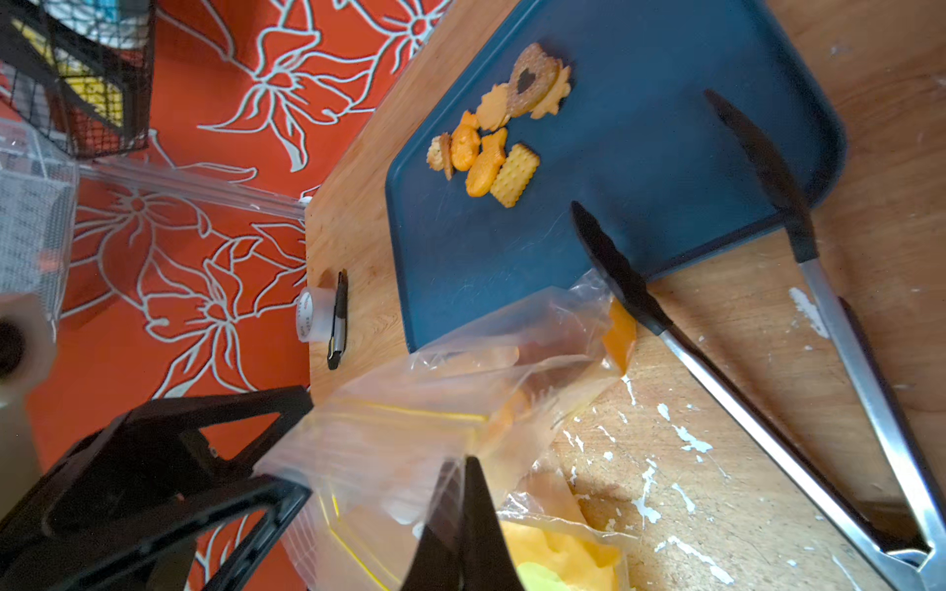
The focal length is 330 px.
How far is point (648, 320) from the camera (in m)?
0.194
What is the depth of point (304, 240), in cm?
80.1
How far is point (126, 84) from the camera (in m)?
0.328
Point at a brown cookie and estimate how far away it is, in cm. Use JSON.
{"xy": [533, 77], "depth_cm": 27.5}
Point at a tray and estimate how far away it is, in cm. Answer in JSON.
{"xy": [638, 152], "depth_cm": 23.5}
